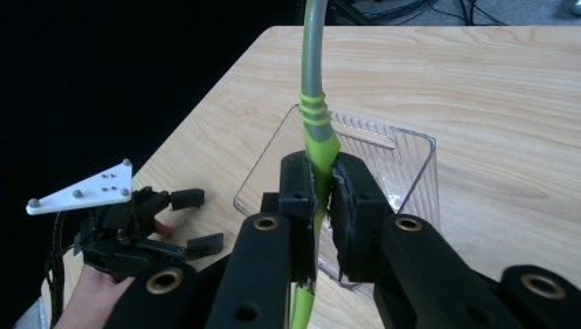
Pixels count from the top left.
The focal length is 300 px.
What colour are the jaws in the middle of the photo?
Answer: Black
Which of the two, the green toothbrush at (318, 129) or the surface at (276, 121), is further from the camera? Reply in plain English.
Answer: Of the green toothbrush at (318, 129) and the surface at (276, 121), the one farther from the camera is the surface at (276, 121).
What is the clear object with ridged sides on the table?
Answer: A clear plastic container
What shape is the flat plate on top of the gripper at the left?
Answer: The plate is roughly triangular.
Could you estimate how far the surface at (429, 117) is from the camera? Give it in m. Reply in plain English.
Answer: The estimated depth of the surface at (429, 117) from the camera is 0.303 m.
